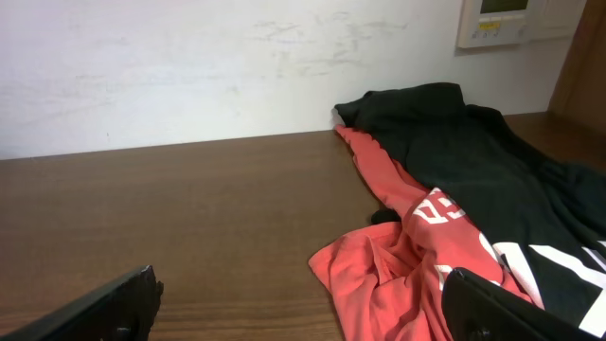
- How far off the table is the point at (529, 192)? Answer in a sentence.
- It's 1.9 inches up.
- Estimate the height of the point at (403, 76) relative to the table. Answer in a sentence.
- It's 3.7 inches up.
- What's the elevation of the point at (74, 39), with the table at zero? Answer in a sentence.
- Its height is 8.2 inches.
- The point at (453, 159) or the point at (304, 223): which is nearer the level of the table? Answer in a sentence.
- It's the point at (304, 223).
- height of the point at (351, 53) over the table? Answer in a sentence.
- Its height is 5.7 inches.
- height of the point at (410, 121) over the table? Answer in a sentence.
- It's 1.5 inches up.
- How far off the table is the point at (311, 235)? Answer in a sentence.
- Its height is 0.0 inches.
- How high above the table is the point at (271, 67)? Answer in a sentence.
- It's 5.2 inches up.
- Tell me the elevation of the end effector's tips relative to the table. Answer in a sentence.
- The drop is 6.6 inches.
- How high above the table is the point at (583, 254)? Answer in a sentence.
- Its height is 1.4 inches.
